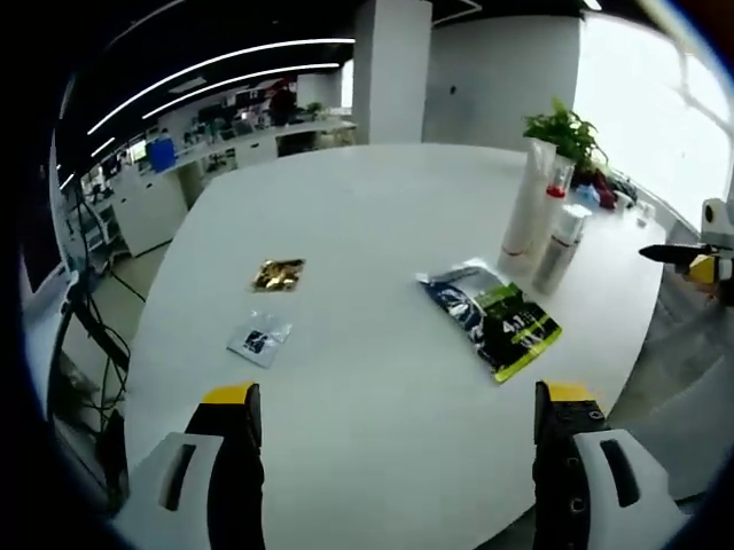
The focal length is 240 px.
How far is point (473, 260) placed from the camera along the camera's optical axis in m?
0.330

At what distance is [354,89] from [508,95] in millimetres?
1778

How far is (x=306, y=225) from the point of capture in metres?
0.395

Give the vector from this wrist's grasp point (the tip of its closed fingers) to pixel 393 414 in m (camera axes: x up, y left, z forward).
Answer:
(-0.056, -0.005, 0.051)

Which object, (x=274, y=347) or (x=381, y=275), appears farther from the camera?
(x=381, y=275)

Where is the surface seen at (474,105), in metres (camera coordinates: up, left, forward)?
(2.173, -1.027, 2.278)

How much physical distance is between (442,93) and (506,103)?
3.216 ft

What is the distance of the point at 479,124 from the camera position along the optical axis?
2365 mm

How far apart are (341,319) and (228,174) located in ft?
2.906

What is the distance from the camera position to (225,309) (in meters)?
0.246

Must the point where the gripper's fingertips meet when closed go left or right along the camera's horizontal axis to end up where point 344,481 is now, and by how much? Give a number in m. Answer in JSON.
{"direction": "left", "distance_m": 0.031}

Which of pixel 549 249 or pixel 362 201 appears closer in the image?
pixel 549 249

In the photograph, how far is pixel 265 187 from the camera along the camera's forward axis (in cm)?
56.3

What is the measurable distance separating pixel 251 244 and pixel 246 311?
0.498ft

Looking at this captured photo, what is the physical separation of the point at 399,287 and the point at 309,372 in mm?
144

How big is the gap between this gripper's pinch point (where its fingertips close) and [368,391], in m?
0.080

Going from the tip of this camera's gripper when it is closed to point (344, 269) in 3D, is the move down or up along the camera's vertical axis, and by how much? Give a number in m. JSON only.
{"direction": "up", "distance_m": 0.067}

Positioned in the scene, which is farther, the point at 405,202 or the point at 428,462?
the point at 405,202

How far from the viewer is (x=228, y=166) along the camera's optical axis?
325.7 centimetres

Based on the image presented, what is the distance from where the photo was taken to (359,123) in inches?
94.62

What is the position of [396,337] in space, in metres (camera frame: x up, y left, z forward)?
(-0.054, -0.005, 0.234)

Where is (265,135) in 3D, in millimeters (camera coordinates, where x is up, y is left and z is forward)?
(1377, 1177, 1749)

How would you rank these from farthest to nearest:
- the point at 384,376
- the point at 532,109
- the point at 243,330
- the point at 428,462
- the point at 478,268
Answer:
the point at 532,109
the point at 478,268
the point at 243,330
the point at 384,376
the point at 428,462

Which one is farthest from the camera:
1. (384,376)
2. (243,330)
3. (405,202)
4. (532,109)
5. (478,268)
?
(532,109)

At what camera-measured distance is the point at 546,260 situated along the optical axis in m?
0.261

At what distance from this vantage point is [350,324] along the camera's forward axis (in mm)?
244

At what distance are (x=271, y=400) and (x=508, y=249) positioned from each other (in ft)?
1.055
